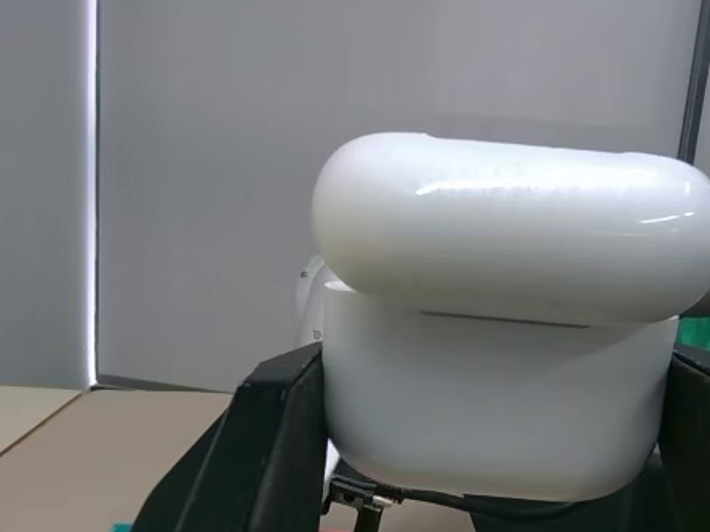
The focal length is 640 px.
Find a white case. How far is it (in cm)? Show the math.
Location: (498, 329)
Edges: (324, 304), (676, 335)
Size in pixels = √((676 - 324)² + (335 - 304)²) = 353 px
True size ≈ 5.0 cm
Distance = focal length × true size / size in pixels = 640 × 5.0 / 353 = 9.1 cm
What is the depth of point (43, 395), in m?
0.62
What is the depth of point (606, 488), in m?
0.09
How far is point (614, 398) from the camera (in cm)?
8.9
